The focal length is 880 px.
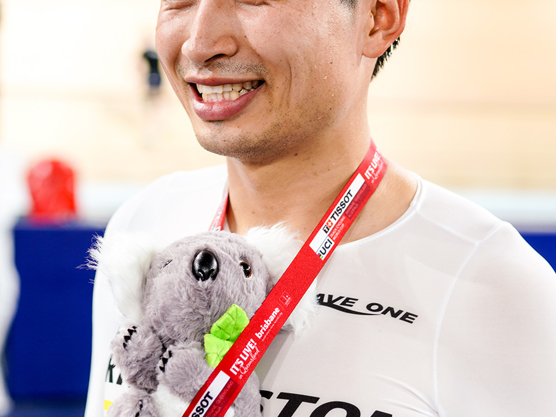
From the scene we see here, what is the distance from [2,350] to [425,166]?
8081mm

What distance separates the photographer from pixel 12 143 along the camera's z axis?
41.7 ft

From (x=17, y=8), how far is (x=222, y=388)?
54.6 feet

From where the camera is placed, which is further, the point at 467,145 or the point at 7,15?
the point at 7,15

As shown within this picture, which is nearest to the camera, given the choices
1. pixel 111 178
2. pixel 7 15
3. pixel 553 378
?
pixel 553 378

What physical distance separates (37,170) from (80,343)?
134cm

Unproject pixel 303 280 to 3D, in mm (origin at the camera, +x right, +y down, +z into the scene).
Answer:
(32, 91, 1120)

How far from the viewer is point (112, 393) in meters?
1.21

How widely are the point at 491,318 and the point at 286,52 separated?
1.31 ft

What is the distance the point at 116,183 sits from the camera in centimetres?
1301

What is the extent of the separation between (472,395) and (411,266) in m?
0.17

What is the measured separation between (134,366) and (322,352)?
0.79 ft

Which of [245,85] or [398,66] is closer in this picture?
[245,85]

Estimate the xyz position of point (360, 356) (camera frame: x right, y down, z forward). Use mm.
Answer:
(100, 182, 1095)

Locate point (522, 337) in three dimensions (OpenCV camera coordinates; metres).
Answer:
(0.29, 0.15, 1.05)

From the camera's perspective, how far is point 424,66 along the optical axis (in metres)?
16.6

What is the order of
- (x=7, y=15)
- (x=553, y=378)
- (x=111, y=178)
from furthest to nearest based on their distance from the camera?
(x=7, y=15), (x=111, y=178), (x=553, y=378)

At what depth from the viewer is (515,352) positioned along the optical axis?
41.4 inches

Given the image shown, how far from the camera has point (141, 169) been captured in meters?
13.0

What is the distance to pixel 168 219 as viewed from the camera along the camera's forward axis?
138 centimetres

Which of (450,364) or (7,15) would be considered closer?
(450,364)

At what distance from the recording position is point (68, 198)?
6418 millimetres

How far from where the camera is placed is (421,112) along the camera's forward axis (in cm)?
1290
